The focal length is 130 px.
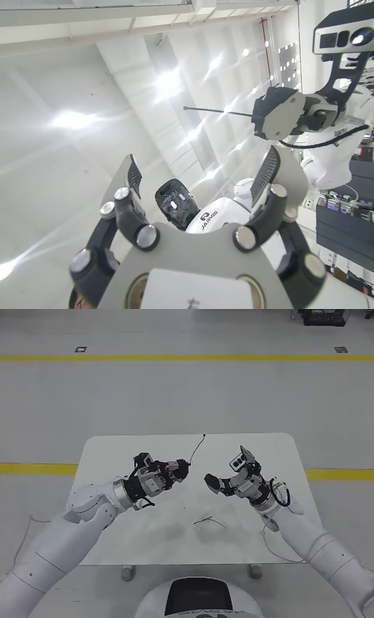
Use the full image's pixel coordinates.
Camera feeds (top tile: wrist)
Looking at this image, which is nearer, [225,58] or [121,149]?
[121,149]

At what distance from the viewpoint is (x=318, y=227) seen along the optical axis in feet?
13.317

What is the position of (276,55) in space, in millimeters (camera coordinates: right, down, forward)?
(4792, -5466, 7998)

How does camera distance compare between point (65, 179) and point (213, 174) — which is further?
point (213, 174)

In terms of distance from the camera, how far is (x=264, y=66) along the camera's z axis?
7.957 meters

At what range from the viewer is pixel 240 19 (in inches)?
260.26

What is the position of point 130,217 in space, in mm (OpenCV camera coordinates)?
(-34, 37, 65)

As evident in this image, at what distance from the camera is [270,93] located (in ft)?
0.464

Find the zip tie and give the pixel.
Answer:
(216, 110)

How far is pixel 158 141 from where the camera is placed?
5613 mm

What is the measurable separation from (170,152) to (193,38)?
200.86 inches

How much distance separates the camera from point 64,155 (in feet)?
12.846

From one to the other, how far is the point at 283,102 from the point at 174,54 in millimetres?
6500

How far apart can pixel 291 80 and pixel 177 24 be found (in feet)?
23.387

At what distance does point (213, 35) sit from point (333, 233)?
8.608 meters

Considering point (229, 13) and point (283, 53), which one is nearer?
point (229, 13)

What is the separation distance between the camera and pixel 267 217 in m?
0.064

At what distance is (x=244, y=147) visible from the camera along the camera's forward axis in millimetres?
7572
